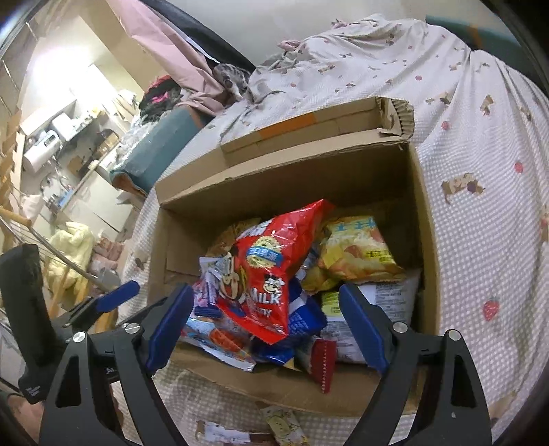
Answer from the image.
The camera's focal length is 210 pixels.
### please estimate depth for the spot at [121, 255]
roughly 187.1 cm

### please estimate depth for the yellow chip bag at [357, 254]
roughly 14.6 cm

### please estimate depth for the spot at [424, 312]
roughly 10.6 cm

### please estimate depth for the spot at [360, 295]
roughly 9.4 cm

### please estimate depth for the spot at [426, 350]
roughly 5.4 cm

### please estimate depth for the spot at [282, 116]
roughly 54.3 cm

